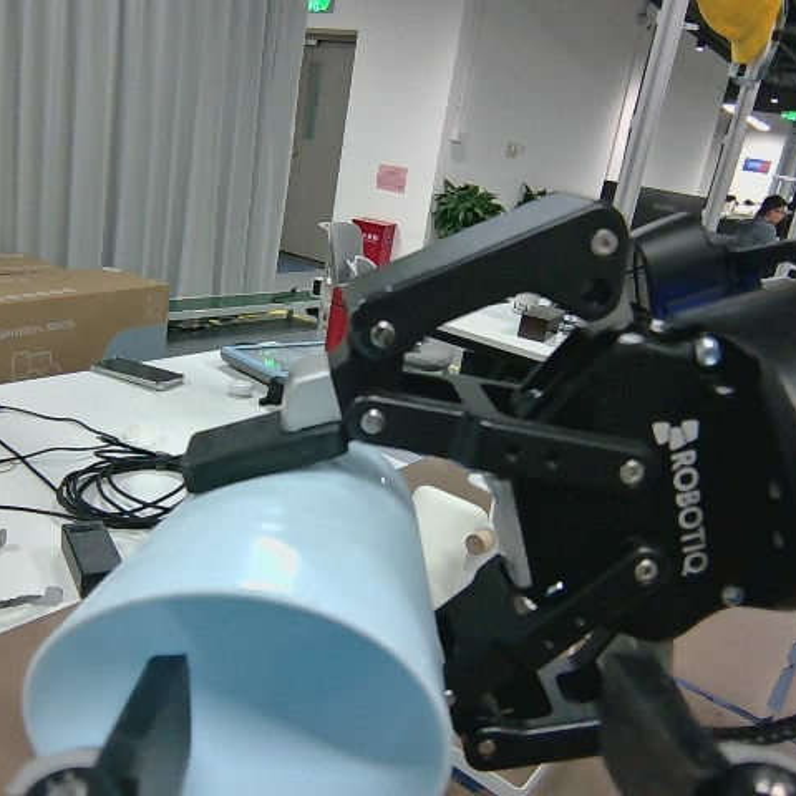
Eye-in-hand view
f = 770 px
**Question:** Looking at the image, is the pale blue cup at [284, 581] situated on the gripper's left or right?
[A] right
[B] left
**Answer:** B

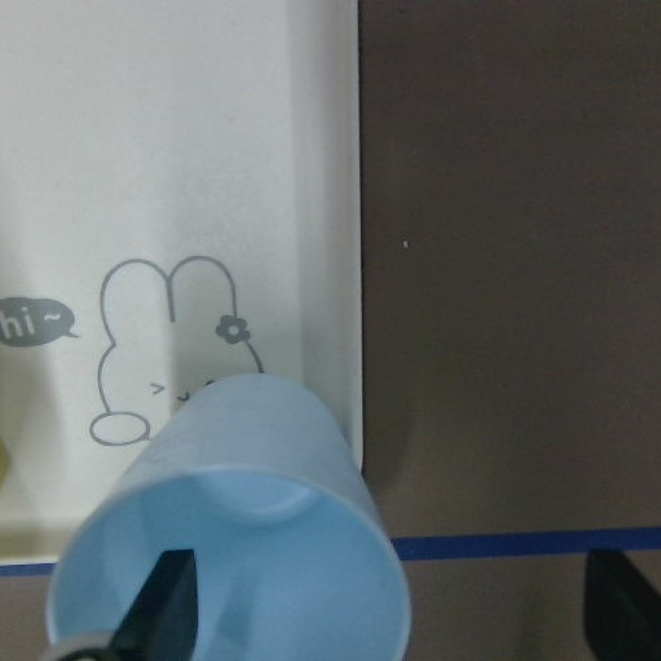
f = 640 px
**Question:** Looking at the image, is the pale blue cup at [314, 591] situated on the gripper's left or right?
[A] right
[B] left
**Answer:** B

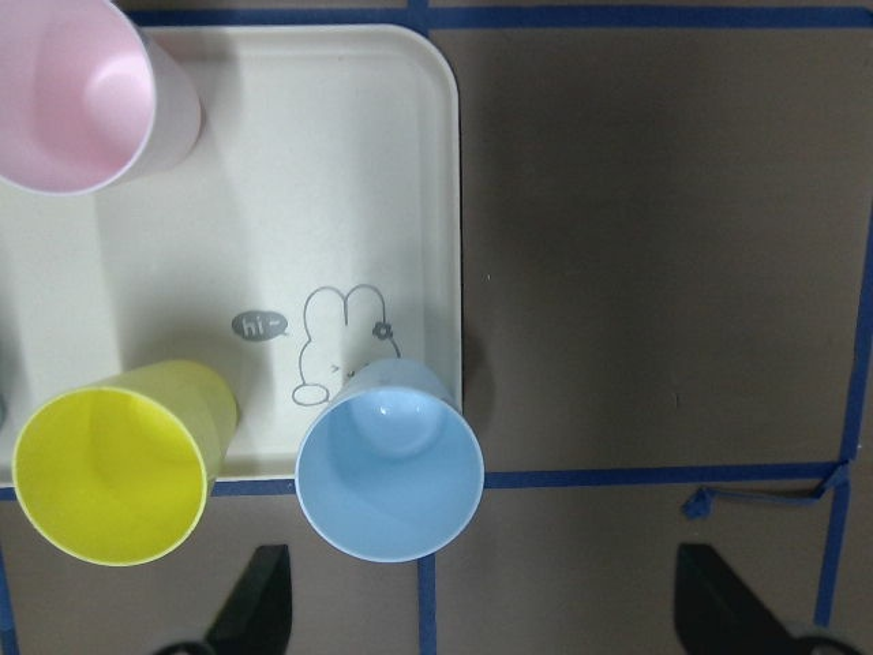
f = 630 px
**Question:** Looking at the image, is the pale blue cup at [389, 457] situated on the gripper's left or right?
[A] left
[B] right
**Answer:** A

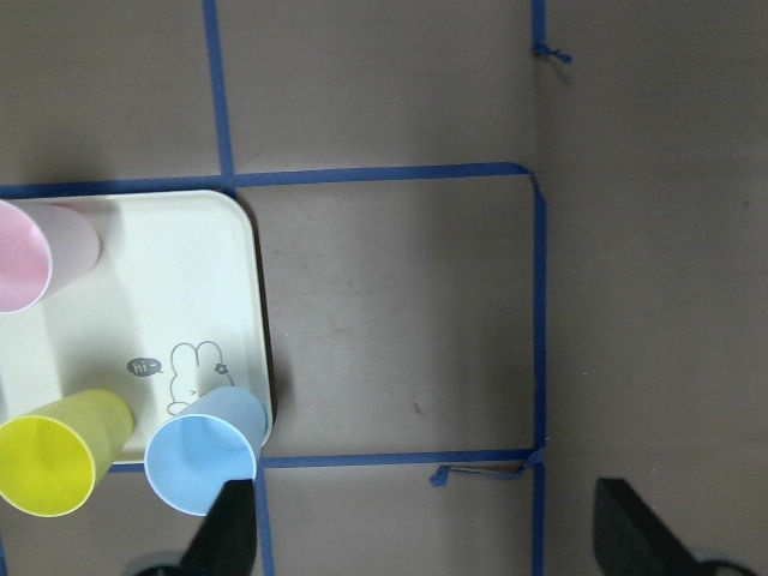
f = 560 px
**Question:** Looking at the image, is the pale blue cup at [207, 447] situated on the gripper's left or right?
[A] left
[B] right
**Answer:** A

